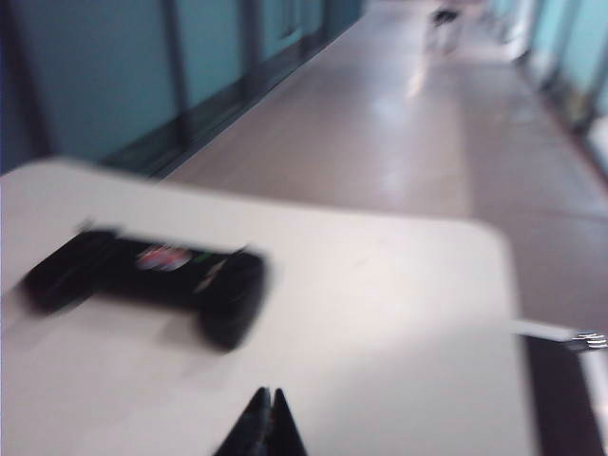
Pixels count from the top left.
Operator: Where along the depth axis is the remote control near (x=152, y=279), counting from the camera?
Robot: around 0.42 m
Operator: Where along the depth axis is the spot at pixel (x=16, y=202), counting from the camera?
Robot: around 0.59 m
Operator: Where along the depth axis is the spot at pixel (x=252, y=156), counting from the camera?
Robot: around 2.62 m
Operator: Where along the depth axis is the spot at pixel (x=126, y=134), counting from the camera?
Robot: around 2.02 m
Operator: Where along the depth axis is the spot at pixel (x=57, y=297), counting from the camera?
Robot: around 0.41 m
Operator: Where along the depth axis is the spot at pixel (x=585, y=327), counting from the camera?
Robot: around 1.43 m
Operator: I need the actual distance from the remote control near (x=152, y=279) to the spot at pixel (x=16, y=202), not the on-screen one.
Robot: around 0.31 m
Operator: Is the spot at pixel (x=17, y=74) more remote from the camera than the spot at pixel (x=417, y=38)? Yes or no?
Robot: no
